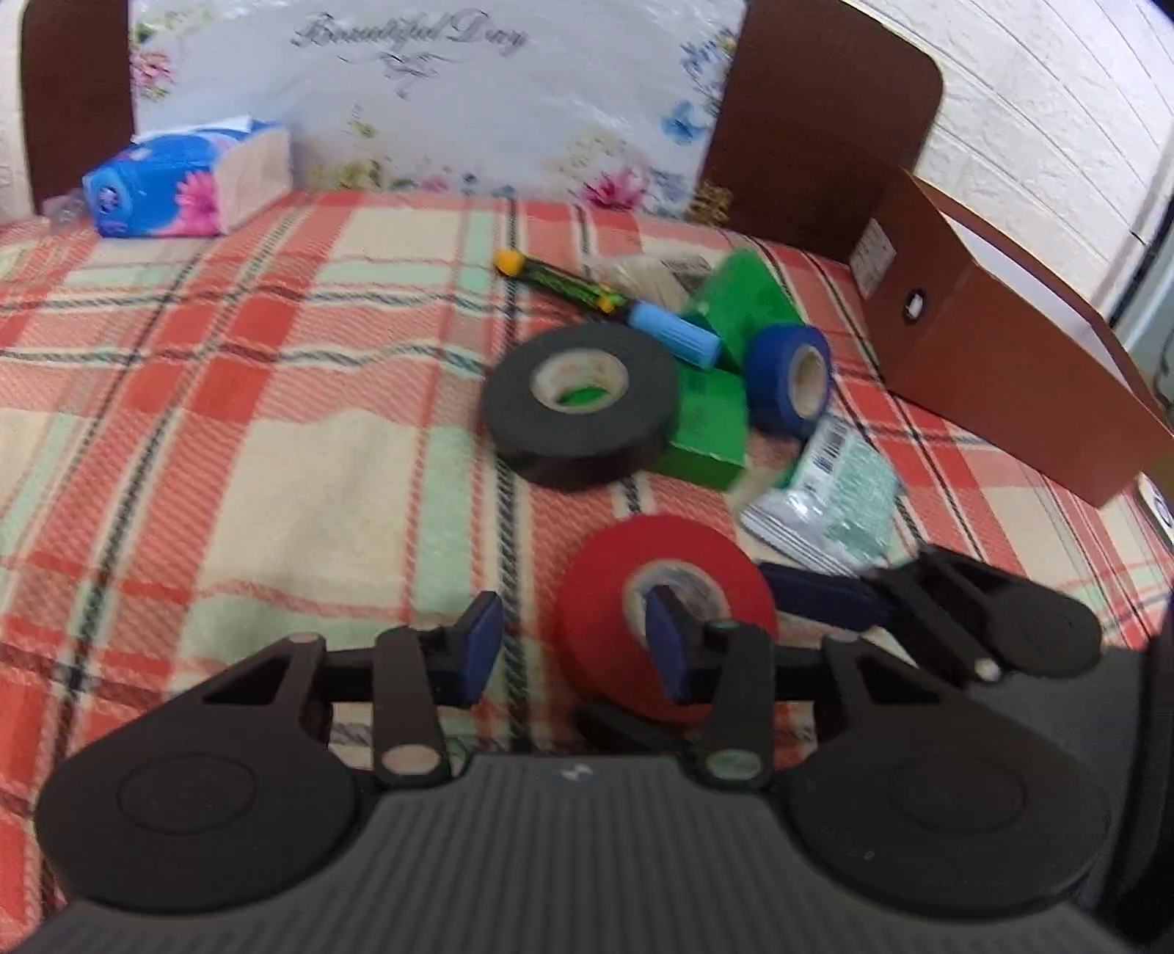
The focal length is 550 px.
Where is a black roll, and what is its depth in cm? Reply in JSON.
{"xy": [556, 445], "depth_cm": 19.3}
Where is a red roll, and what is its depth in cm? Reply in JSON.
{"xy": [637, 555], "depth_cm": 15.8}
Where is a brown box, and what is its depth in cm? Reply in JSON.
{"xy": [976, 332], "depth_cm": 25.7}
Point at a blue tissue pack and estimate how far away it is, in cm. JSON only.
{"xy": [197, 180], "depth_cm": 24.8}
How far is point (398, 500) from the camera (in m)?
0.190
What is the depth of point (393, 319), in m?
0.253
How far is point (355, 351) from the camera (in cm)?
23.4
